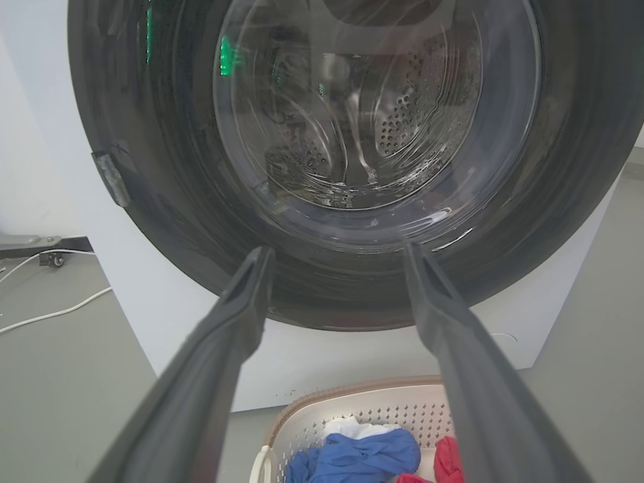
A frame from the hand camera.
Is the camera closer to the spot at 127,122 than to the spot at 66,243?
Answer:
Yes.
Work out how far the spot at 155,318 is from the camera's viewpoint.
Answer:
16.6 inches, roughly.
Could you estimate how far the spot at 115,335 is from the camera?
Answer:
It's roughly 29.7 inches from the lens.
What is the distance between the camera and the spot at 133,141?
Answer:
10.8 inches or so.
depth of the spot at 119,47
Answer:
Depth: 9.5 inches.
